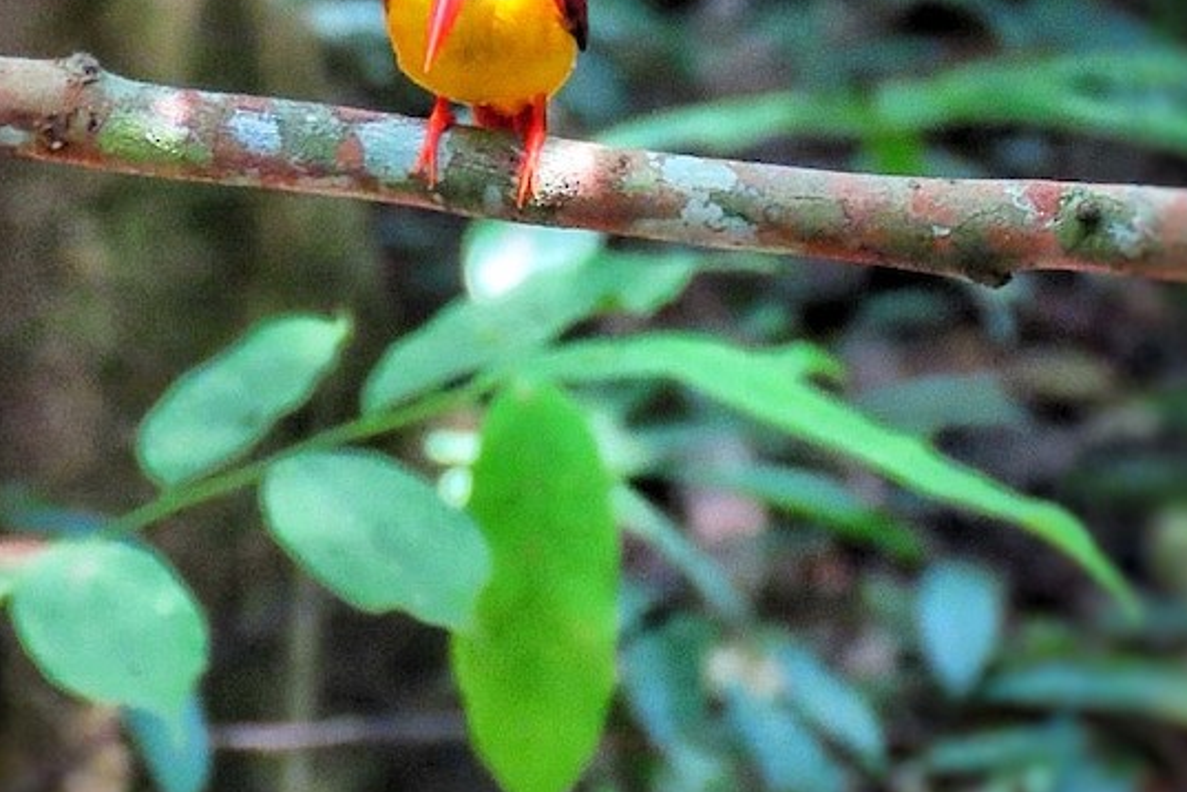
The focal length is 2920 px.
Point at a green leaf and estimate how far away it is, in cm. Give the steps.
Location: (814, 423)
Opposite edges: (549, 350), (1132, 594)
Apparent size = √((1132 - 549)² + (594 - 350)²) = 632 px
True size ≈ 14.4 cm
Distance = focal length × true size / apparent size = 2920 × 14.4 / 632 = 66.5 cm
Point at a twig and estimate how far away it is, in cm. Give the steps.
Location: (337, 733)
Opposite edges: (208, 737), (460, 726)
Apparent size = √((460 - 208)² + (737 - 726)²) = 252 px
True size ≈ 6.9 cm
Distance = focal length × true size / apparent size = 2920 × 6.9 / 252 = 80.0 cm
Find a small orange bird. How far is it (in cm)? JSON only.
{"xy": [485, 9], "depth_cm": 72.5}
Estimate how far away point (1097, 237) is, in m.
0.637
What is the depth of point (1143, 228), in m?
0.639
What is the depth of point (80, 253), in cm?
84.2
